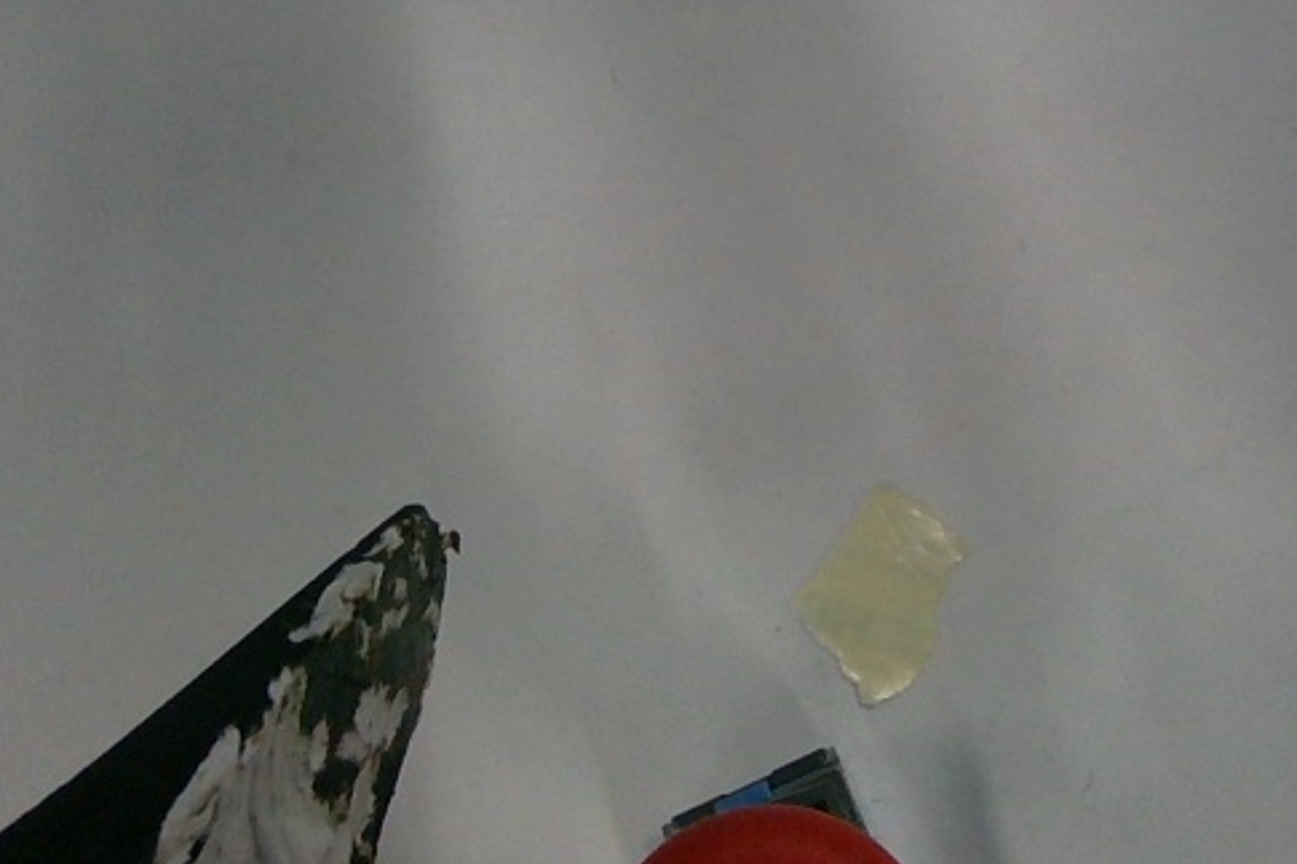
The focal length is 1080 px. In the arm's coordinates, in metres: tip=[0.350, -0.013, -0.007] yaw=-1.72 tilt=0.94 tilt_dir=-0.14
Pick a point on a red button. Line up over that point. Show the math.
Red button: at (768, 857)
Spot straight below the gripper: (863, 641)
Gap right in the image ≈ -0.013 m
Gap up in the image ≈ -0.027 m
Image right, in the arm's axes = (cos(yaw), sin(yaw)) = (cos(-1.72), sin(-1.72)) = (-0.149, -0.989)
Image up, in the arm's axes = (-sin(yaw), cos(yaw)) = (0.989, -0.149)
Move = gap right · image right + gap up · image up = -0.013 · (-0.149, -0.989) + (-0.027) · (0.989, -0.149) = (-0.025, 0.017) m
Goal = tip + move = (0.350, -0.013) + (-0.025, 0.017) = (0.325, 0.004) m
Distance to move = √((-0.025)² + 0.017²) = 0.030 m
Lined up before moving (within 0.02 m)? 0.030 ≥ 0.02, so no
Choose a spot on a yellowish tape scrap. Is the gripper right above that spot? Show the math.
Yellowish tape scrap: at (883, 592)
Spot straight below the gripper: (863, 641)
Gap right in the image ≈ 0.004 m
Gap up in the image ≈ 0.009 m
Image right, in the arm's axes = (cos(yaw), sin(yaw)) = (cos(-1.72), sin(-1.72)) = (-0.149, -0.989)
Image up, in the arm's axes = (-sin(yaw), cos(yaw)) = (0.989, -0.149)
Move = gap right · image right + gap up · image up = 0.004 · (-0.149, -0.989) + 0.009 · (0.989, -0.149) = (0.008, -0.005) m
Goal = tip + move = (0.350, -0.013) + (0.008, -0.005) = (0.358, -0.018) m
Distance to move = √(0.008² + (-0.005)²) = 0.009 m
Lined up (within 0.02 m)? 0.009 < 0.02, so yes
